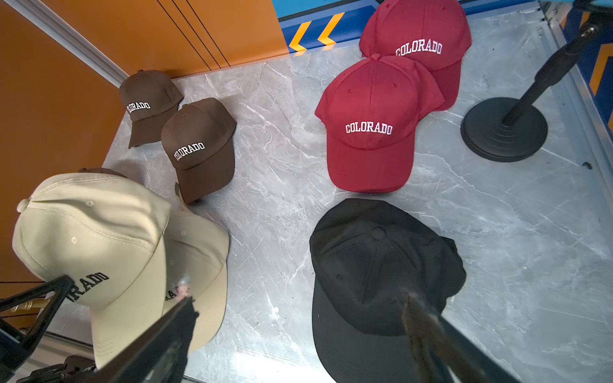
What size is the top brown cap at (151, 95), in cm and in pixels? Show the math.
True span: about 19.0 cm
Edges: (147, 70), (159, 140)
Apparent span = sqrt((159 - 147)^2 + (140 - 70)^2) = 71 px
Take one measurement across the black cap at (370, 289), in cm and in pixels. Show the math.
True span: about 20.5 cm
Edges: (314, 291), (459, 288)
Apparent span = sqrt((459 - 314)^2 + (291 - 288)^2) = 145 px
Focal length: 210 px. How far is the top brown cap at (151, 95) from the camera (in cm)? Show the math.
Depth = focal length * true span / apparent span = 210 * 19.0 / 71 = 56.2 cm
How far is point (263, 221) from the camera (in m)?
0.449
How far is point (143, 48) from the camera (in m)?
0.663
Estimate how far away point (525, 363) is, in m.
0.275
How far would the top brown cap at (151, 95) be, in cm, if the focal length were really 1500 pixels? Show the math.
Depth = focal length * true span / apparent span = 1500 * 19.0 / 71 = 401.4 cm
